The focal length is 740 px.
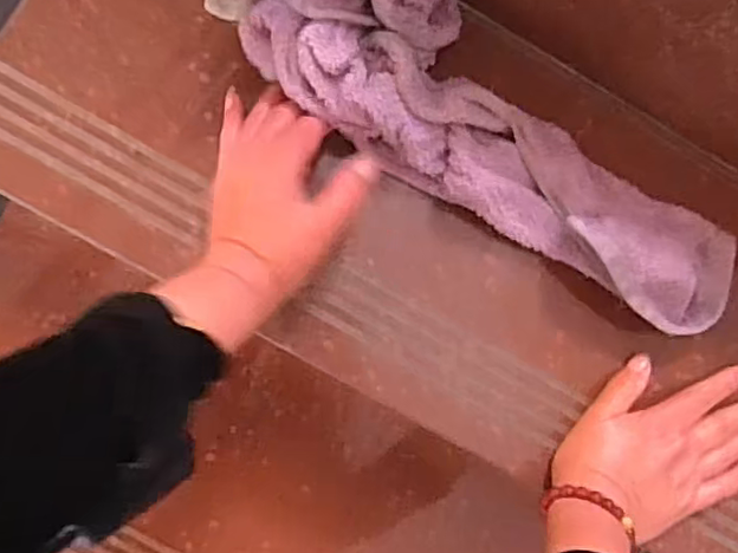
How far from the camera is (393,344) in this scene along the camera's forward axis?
0.470m

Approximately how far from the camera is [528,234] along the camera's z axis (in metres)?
0.464

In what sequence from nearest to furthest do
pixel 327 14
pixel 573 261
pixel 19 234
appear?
pixel 327 14, pixel 573 261, pixel 19 234

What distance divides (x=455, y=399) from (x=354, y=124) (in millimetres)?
186

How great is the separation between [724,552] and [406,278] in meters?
0.281

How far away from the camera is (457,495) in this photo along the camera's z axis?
631 mm

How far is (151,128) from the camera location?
467 mm

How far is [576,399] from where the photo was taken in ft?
1.555

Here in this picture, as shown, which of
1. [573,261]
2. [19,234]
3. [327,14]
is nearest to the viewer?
[327,14]

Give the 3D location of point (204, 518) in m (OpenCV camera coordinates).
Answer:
(-0.133, 0.196, 0.610)

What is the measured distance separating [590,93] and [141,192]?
298 mm

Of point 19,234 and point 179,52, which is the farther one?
point 19,234

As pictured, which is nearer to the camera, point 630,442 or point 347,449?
point 630,442

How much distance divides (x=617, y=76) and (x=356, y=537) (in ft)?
1.377

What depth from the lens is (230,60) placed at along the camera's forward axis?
46.9cm

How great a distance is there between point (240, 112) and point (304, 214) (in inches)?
3.86

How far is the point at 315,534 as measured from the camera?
2.031 feet

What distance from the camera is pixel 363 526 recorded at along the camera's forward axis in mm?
629

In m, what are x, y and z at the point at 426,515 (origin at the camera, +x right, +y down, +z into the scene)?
(0.050, 0.204, 0.633)

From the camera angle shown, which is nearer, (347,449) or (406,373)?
(406,373)

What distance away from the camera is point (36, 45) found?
461mm

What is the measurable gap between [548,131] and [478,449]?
21.0 centimetres

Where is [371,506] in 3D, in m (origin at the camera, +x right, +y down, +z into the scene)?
(0.003, 0.194, 0.630)
